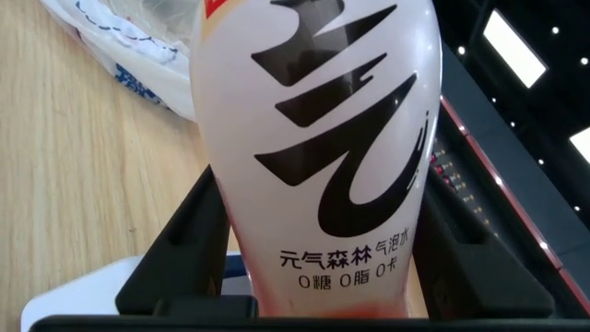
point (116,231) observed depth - 18 centimeters
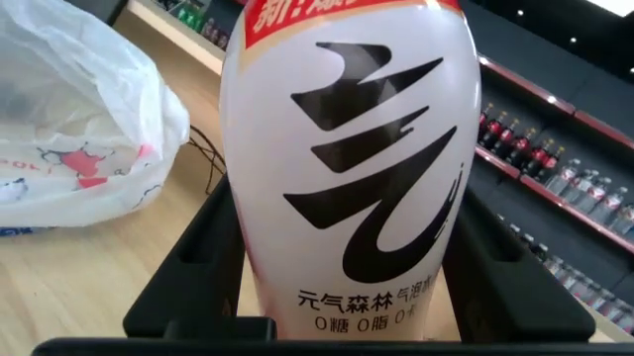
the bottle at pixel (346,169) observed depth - 7 centimeters
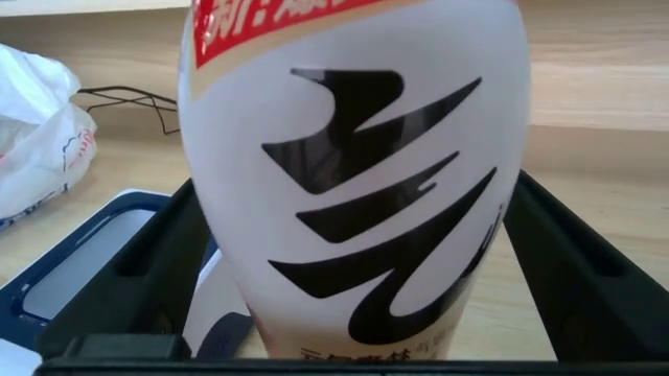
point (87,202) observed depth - 34 centimeters
